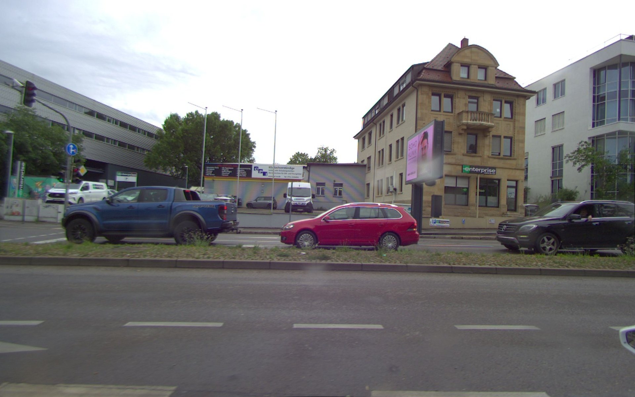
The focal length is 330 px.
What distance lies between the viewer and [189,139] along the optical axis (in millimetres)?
59634

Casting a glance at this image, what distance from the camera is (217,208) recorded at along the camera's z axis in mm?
10055

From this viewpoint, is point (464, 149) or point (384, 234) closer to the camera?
point (384, 234)

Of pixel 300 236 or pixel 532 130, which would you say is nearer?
pixel 300 236

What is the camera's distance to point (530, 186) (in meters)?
38.9

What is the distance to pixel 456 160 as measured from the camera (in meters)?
27.8

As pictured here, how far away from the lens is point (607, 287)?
6135mm

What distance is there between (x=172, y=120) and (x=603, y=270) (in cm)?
6415

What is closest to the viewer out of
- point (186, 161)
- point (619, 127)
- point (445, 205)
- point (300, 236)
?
point (300, 236)

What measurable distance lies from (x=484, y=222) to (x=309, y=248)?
799 inches

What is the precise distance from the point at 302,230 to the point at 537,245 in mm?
7492

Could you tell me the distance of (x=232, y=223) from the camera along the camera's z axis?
11.2 meters

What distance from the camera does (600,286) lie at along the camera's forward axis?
6.18m

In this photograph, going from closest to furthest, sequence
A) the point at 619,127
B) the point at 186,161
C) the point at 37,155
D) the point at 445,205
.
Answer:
the point at 445,205, the point at 619,127, the point at 37,155, the point at 186,161

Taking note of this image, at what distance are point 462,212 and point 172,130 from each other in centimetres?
5224

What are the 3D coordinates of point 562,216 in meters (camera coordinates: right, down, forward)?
(7.73, 0.47, 10.37)

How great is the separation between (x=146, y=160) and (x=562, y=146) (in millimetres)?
62773

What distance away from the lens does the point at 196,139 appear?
58.7 meters

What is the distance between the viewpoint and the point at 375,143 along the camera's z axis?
126ft

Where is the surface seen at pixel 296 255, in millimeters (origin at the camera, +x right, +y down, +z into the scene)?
(-546, 1224, 7525)

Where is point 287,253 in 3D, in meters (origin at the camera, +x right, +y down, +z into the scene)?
(-0.76, 1.20, 7.70)

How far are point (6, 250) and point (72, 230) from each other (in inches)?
106

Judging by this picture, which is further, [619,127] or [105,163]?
[105,163]
